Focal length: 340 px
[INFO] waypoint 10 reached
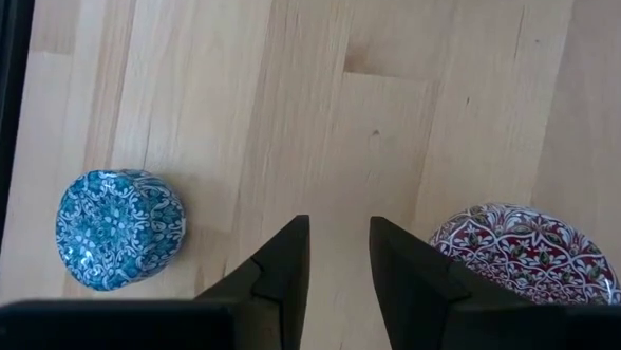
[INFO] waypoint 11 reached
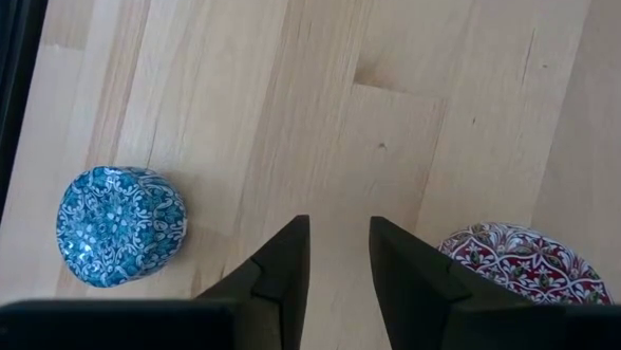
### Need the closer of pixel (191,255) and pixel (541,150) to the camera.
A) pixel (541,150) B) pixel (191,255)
A

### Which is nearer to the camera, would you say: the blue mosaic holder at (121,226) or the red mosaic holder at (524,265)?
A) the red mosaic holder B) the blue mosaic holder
A

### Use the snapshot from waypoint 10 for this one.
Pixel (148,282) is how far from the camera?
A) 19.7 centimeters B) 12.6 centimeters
A

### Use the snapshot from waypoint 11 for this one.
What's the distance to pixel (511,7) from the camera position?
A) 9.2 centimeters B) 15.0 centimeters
B

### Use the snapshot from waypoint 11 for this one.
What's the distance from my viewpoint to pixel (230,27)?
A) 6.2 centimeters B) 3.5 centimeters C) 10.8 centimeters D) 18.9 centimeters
D

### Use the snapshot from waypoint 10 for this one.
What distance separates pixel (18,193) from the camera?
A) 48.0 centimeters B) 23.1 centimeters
B

